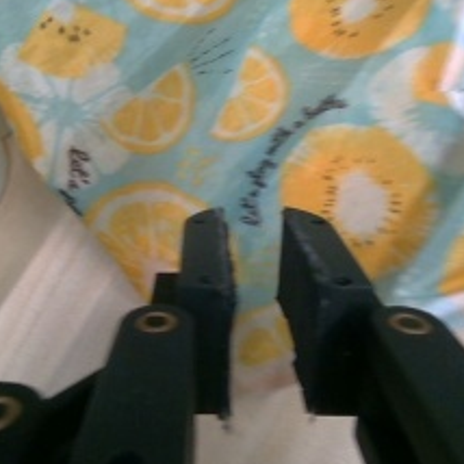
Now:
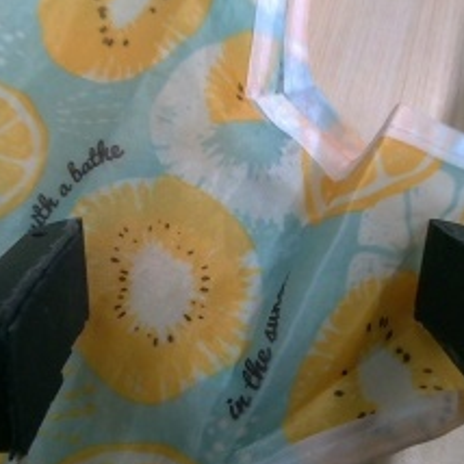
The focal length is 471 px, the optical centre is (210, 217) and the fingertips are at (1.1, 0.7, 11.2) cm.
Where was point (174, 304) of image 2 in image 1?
[372, 218]
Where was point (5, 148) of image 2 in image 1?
[257, 94]
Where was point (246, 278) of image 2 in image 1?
[428, 210]
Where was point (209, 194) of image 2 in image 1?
[405, 146]
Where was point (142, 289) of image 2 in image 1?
[347, 202]
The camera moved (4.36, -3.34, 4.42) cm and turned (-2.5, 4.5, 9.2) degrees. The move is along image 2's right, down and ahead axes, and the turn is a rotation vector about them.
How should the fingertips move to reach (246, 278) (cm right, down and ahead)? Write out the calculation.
In image 1: (428, 210)
Lens distortion: small
Corrected for the turn = (428, 210) rotated by (2.5, -4.5, -9.2) degrees = (380, 159)
Disparity in x = 380 - 246 = 134 px
Pixels from centre = 380 - 210 = 170 px
Depth = (focal length · move right - pixels from centre · move ahead) / disparity = (471 · 4.36 - 170 · 4.42) / 134 = (2053.56 - 751.4) / 134 = 1302.16 / 134 = 9.7 cm
Right of the camera = (x - centre x) · depth / focal length = (246 - 210) · 9.7 / 471 = 0.7 cm
Down from the camera = (y - centre y) · depth / focal length = (278 - 217) · 9.7 / 471 = 1.3 cm
Offset = (right, down, depth) - fingertips = (0.7, 1.3, 9.7) - (1.1, 0.7, 11.2) = (-0.4, 0.6, -1.5) cm
Between the fingers? yes
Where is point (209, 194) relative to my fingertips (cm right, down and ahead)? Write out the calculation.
In image 1: (405, 146)
Lens distortion: small
Corrected for the turn = (405, 146) rotated by (2.5, -4.5, -9.2) degrees = (350, 100)
Disparity in x = 350 - 209 = 141 px
Pixels from centre = 350 - 210 = 140 px
Depth = (focal length · move right - pixels from centre · move ahead) / disparity = (471 · 4.36 - 140 · 4.42) / 141 = (2053.56 - 618.8) / 141 = 1434.76 / 141 = 10.2 cm
Right of the camera = (x - centre x) · depth / focal length = (209 - 210) · 10.2 / 471 = 0.0 cm
Down from the camera = (y - centre y) · depth / focal length = (194 - 217) · 10.2 / 471 = -0.5 cm
Offset = (right, down, depth) - fingertips = (0.0, -0.5, 10.2) - (1.1, 0.7, 11.2) = (-1.1, -1.2, -1.0) cm
Between the fingers? maybe
